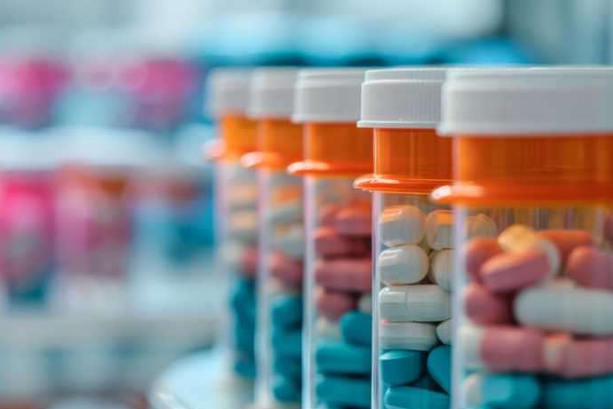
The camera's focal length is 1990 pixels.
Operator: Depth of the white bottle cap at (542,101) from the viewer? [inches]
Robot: The camera is 13.6 in from the white bottle cap at (542,101).
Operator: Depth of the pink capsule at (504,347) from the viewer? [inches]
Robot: The camera is 13.9 in from the pink capsule at (504,347).
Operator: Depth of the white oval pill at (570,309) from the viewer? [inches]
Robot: The camera is 13.8 in from the white oval pill at (570,309).
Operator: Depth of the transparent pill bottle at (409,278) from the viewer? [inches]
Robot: The camera is 15.7 in from the transparent pill bottle at (409,278).
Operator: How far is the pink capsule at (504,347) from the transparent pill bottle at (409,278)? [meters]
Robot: I get 0.050 m.
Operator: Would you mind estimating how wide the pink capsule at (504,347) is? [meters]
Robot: I'd estimate 0.008 m.
